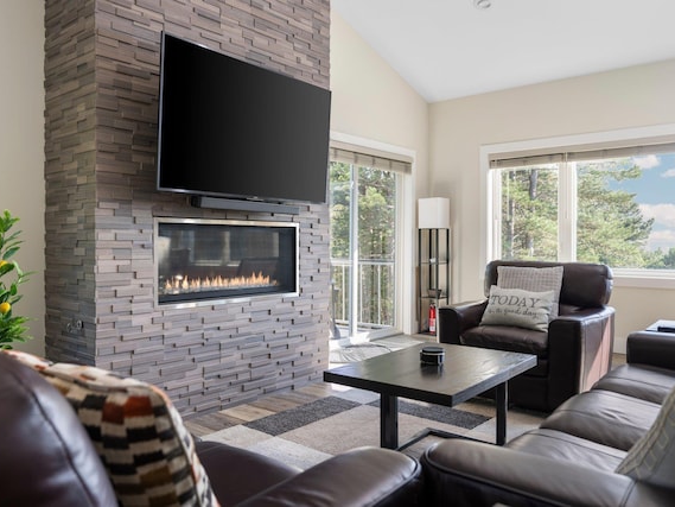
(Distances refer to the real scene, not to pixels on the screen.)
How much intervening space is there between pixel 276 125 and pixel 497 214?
3.13 m

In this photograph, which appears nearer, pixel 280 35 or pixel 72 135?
pixel 72 135

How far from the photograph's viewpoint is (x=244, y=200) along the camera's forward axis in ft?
11.4

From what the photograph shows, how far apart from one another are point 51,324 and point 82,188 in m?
0.83

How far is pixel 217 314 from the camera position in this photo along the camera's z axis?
342 cm

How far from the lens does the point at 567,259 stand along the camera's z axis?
17.7 feet

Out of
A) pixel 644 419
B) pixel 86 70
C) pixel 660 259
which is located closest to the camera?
pixel 644 419

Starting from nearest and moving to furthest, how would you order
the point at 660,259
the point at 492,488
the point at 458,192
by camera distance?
the point at 492,488
the point at 660,259
the point at 458,192

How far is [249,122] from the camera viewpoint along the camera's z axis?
11.1 ft

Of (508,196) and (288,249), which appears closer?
(288,249)

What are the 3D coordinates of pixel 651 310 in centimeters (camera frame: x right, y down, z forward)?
(280, 51, 489)

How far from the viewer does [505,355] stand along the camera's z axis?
2.84 m

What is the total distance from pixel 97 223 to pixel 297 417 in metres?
1.56

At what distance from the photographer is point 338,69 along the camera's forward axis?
495cm

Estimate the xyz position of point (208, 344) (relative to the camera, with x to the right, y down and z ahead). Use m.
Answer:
(-0.78, 0.55, 3.37)

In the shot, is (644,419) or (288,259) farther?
(288,259)

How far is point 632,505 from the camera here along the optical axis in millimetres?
1024

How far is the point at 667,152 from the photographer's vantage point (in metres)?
4.78

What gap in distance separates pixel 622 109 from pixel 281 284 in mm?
3493

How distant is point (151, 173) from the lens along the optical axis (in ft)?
10.2

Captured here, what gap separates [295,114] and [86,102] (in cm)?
131

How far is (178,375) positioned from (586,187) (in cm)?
416

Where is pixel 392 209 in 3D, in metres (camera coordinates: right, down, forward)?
(0.59, -0.47, 5.95)
